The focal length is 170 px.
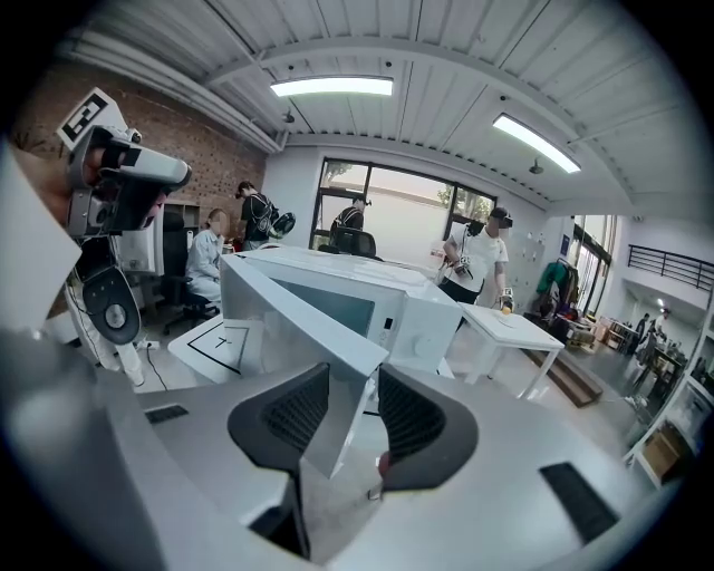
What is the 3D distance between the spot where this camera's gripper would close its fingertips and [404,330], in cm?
18.4

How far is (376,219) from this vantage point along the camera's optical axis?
123.78 inches

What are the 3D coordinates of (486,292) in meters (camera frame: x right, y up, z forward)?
(2.469, -0.158, 2.728)

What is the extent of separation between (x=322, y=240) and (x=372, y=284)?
3.31 metres

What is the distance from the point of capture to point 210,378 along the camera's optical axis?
27.4cm

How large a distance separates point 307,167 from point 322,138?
0.62m

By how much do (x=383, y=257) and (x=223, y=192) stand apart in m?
3.08

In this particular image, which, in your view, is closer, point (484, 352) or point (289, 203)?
point (484, 352)

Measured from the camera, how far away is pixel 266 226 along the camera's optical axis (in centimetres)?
196.2

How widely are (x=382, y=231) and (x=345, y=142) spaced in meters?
1.80

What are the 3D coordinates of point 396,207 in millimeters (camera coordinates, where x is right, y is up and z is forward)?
(769, 1482, 3045)

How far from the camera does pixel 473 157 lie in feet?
6.94

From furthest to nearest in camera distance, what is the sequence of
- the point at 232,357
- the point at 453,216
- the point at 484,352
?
the point at 453,216 → the point at 484,352 → the point at 232,357

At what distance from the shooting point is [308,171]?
111.49 inches

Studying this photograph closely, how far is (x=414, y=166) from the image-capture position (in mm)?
2632

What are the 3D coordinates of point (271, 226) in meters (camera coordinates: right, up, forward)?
(-1.114, 0.753, 2.002)

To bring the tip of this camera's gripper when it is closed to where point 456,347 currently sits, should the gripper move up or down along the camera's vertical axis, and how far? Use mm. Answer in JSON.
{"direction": "down", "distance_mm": 586}

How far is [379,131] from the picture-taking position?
7.081 feet

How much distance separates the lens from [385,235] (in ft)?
10.53

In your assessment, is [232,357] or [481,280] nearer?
[232,357]

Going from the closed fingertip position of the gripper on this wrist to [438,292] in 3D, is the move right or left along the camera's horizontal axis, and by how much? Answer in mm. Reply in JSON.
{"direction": "right", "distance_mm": 173}

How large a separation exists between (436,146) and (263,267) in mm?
3321

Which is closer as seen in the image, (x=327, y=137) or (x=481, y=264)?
(x=481, y=264)

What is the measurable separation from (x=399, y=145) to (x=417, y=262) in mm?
2217

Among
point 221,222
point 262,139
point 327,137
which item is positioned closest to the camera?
point 221,222

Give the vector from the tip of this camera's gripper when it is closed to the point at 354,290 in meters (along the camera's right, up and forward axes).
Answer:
(0.002, 0.042, 0.193)

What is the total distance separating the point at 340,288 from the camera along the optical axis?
0.994ft
